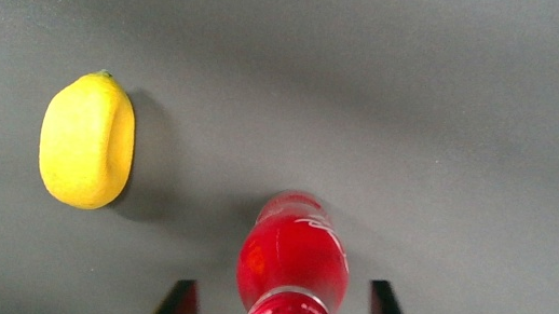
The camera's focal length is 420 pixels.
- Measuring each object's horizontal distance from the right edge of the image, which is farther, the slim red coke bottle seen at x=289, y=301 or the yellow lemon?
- the yellow lemon
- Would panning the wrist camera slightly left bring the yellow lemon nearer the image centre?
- yes
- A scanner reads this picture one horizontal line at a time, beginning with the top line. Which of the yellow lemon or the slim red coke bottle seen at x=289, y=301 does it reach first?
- the yellow lemon
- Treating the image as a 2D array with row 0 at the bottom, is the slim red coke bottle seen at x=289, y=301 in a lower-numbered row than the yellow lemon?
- yes
